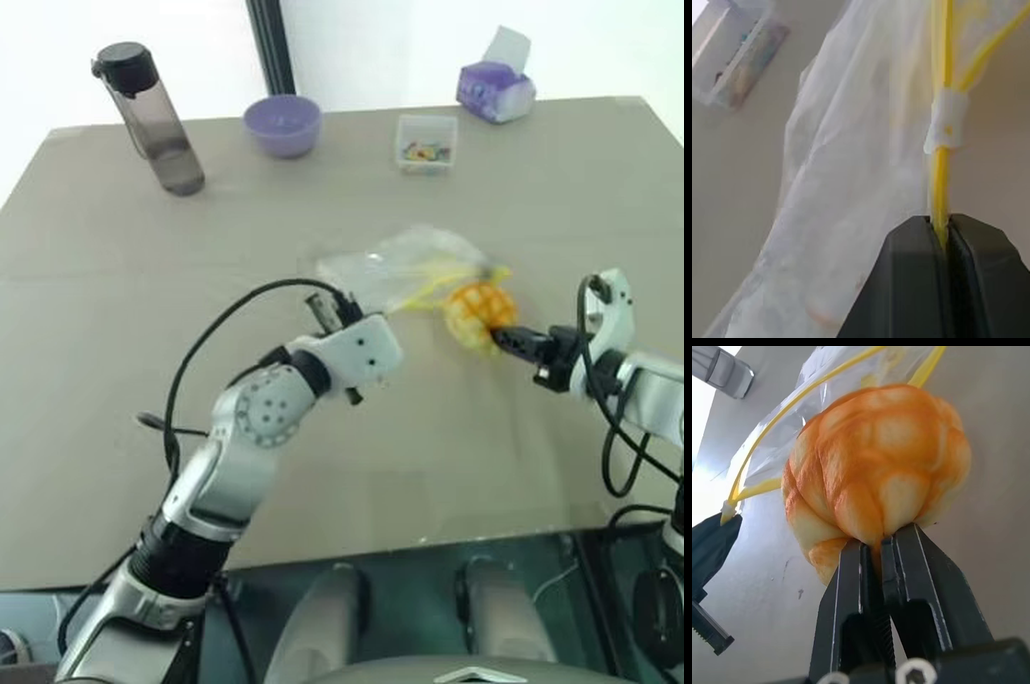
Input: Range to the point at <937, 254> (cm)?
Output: 7.9
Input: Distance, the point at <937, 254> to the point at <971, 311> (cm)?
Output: 1.1
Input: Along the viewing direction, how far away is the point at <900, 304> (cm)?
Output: 6.9
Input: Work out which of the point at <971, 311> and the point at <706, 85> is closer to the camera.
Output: point at <971, 311>
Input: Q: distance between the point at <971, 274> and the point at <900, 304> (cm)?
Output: 1.2
